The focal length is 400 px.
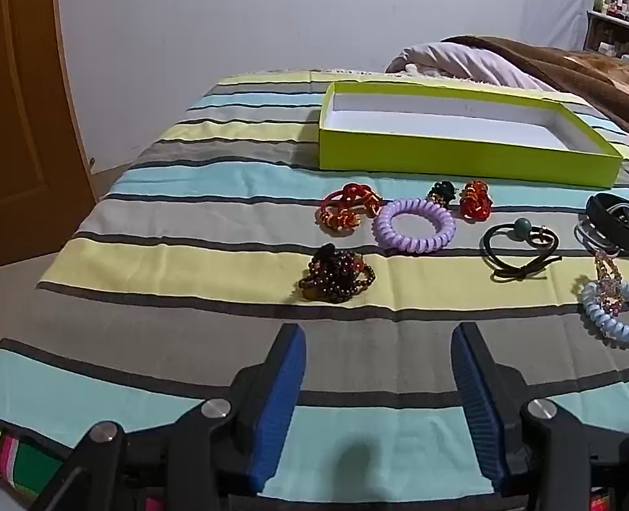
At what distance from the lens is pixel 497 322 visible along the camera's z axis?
0.614ft

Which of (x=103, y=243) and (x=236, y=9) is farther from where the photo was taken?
(x=236, y=9)

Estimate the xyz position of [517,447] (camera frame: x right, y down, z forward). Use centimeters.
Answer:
(4.0, 4.1, 6.6)

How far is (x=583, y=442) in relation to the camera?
0.059 metres

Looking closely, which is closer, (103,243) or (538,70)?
(103,243)

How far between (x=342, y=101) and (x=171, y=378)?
13.77 inches

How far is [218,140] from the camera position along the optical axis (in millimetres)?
364

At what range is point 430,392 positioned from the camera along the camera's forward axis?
0.159 metres

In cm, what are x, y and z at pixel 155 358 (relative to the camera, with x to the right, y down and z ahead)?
(-7.9, 5.0, 17.8)

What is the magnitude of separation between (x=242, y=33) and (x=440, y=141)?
1.190 metres

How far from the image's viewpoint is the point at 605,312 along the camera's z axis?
0.174 metres

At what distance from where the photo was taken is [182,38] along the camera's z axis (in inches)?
44.48

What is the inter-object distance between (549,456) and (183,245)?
230 millimetres

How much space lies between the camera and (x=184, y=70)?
47.34 inches

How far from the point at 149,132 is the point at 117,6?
47.4cm

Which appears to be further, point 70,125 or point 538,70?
point 70,125

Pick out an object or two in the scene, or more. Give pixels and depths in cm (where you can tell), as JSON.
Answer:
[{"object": "garnet bead bracelet", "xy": [335, 274]}, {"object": "striped cloth", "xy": [125, 201], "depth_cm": 28.7}, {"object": "lime-green box", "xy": [465, 162], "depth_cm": 29.4}]

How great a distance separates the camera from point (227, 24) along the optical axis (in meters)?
1.158
